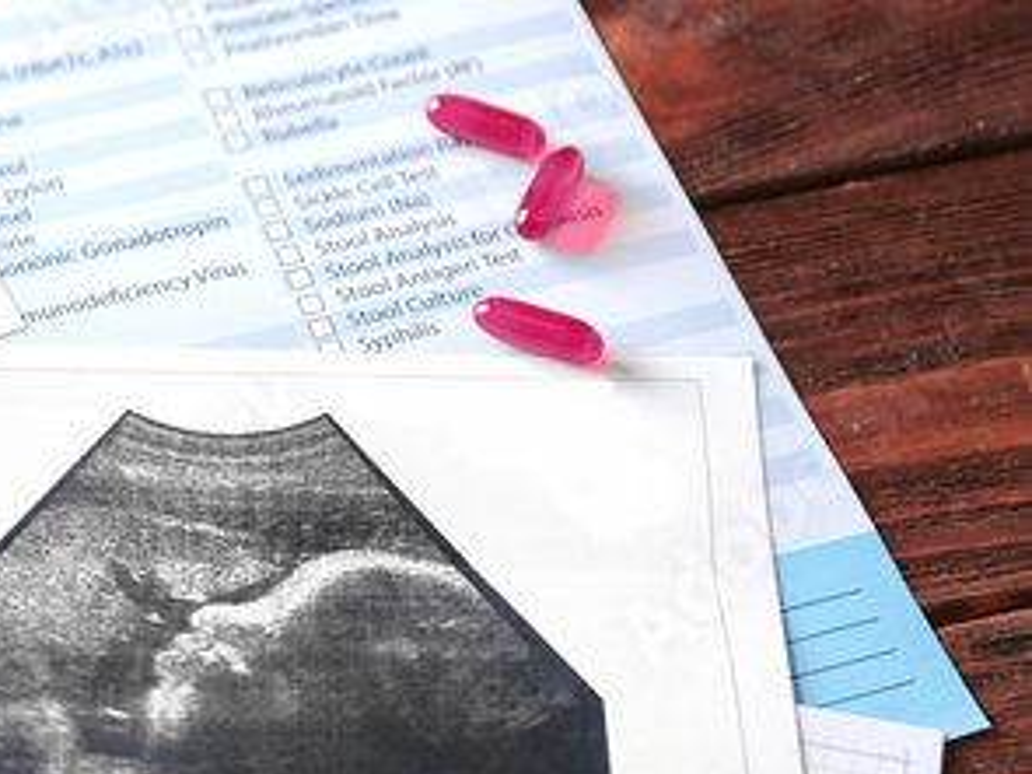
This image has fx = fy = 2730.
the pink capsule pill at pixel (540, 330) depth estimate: 40 cm
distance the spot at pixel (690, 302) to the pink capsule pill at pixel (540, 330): 3 cm
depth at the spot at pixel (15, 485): 39 cm
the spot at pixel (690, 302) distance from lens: 41 cm
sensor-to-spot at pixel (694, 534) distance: 39 cm
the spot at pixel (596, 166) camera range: 42 cm
